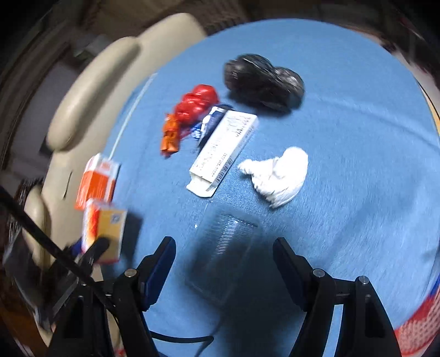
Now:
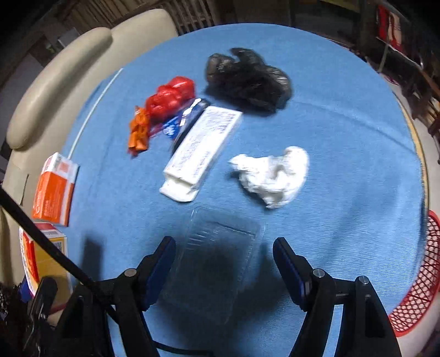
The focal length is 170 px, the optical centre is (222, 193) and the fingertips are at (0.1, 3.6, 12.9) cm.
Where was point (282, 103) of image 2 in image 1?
[295, 104]
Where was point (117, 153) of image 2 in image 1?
[153, 154]
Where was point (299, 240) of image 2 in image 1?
[302, 239]
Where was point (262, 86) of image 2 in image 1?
[271, 90]
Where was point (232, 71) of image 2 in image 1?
[245, 77]
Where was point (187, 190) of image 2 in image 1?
[206, 187]
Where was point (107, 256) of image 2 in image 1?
[142, 238]
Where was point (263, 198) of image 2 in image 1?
[267, 198]
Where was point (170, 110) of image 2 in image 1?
[195, 116]
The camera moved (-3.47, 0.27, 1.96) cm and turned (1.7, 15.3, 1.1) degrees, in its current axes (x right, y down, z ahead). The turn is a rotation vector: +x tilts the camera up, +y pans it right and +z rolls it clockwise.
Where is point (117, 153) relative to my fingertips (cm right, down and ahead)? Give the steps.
Same point in image 1: (153, 154)
Lens distortion: too large to triangulate
Estimated depth ~ 23.2 cm
Right of the camera ~ -17.2 cm
Down from the camera ~ -6.5 cm
Offset = (right, down, depth) - fingertips = (-17.2, -6.5, 23.2) - (0.1, 3.6, 12.9) = (-17.3, -10.1, 10.3) cm
Between the fingers? no
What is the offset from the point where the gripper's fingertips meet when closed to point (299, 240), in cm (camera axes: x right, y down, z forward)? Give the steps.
Same point in image 1: (302, 239)
Lens distortion: noticeable, but triangulation still works here
Corrected for the turn = (302, 239) rotated by (-1.7, -15.3, -1.1) degrees = (253, 239)
Parallax in x = 253 - 299 = -46 px
Pixels from centre = 253 - 222 = 31 px
Depth = (focal length * move right - pixels from centre * move ahead) / parallax = (170 * (-3.47) - 31 * 1.96) / (-46) = (-589.9 - 60.76) / (-46) = -650.66 / (-46) = 14.1 cm
Right of the camera ~ 7.1 cm
Down from the camera ~ 4.4 cm
Offset = (right, down, depth) - fingertips = (7.1, 4.4, 14.1) - (0.1, 3.6, 12.9) = (7.0, 0.8, 1.2) cm
Between the fingers? no
